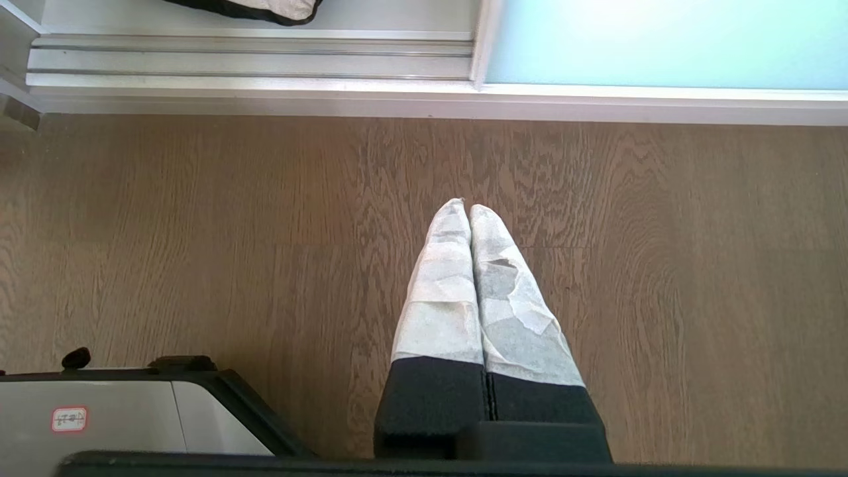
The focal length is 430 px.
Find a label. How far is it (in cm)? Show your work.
Pixel: (69, 416)
Endpoints: (52, 419), (87, 419)
Apparent size = 87 - 52 = 35 px
Real size: about 3.1 cm
Distance from the camera = focal length * real size / apparent size = 430 * 3.1 / 35 = 38.1 cm
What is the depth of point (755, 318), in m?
0.669
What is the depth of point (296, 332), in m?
0.662
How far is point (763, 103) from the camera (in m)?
0.677
